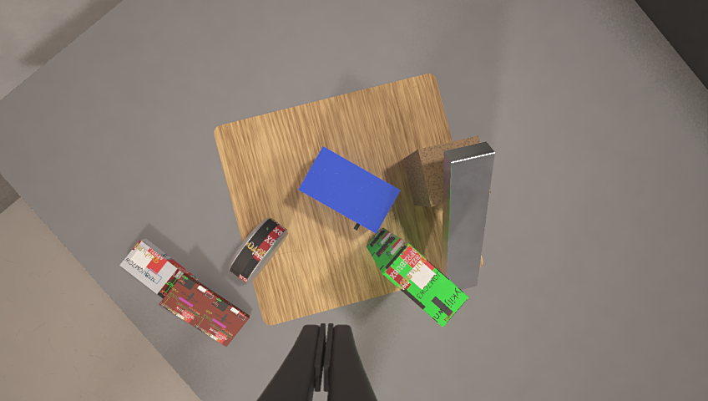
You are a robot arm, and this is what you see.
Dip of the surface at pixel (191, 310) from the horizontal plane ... 11 degrees
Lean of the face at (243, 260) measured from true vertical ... 73 degrees
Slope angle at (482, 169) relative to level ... 42 degrees
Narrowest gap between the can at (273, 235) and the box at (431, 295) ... 4.3 in
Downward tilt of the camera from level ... 88 degrees
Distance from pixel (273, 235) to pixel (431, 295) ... 8.5 in
